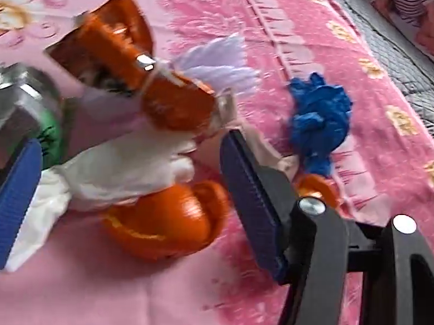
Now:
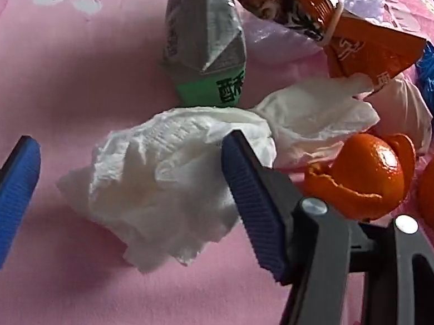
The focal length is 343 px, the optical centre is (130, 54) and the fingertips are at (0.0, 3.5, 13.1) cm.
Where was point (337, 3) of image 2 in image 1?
[152, 66]
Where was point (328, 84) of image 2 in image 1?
[137, 139]
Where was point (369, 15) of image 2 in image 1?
[216, 66]
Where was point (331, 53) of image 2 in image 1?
[149, 111]
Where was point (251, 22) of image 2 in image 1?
[79, 87]
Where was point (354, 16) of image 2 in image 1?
[165, 78]
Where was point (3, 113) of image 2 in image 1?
out of view
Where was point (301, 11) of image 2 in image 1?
[117, 77]
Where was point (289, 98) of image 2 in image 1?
[95, 156]
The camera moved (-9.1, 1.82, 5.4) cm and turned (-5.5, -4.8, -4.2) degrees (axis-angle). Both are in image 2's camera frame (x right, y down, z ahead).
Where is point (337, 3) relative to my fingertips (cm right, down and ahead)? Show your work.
Same point in image 1: (152, 66)
Lens distortion: too large to triangulate
Depth by eye ≈ 18.0 cm
Right of the camera ≈ 12.6 cm
Down from the camera ≈ -3.1 cm
Offset = (right, down, depth) - fingertips = (12.6, -3.1, 18.0) - (0.0, 3.5, 13.1) = (12.6, -6.6, 4.9) cm
If I closed now, would that point be between the fingertips? no
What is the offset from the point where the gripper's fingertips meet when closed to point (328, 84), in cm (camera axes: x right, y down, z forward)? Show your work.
Same point in image 1: (137, 139)
Lens distortion: too large to triangulate
Depth by eye ≈ 16.7 cm
Right of the camera ≈ 10.9 cm
Down from the camera ≈ 1.7 cm
Offset = (right, down, depth) - fingertips = (10.9, 1.7, 16.7) - (0.0, 3.5, 13.1) = (10.9, -1.8, 3.6) cm
If I closed now, would that point be between the fingertips? no
